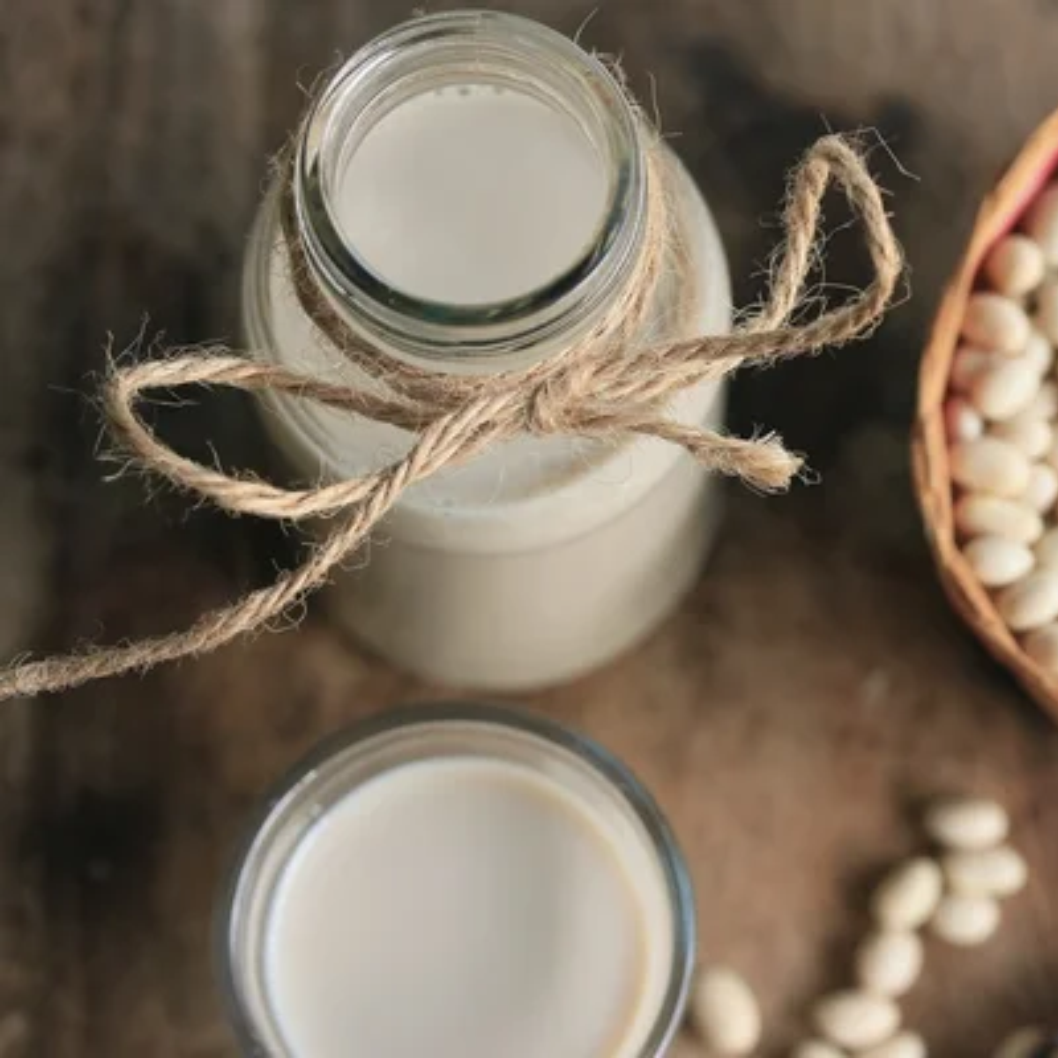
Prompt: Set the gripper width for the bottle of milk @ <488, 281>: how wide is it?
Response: 7.3 cm.

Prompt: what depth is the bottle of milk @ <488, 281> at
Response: 46.6 cm.

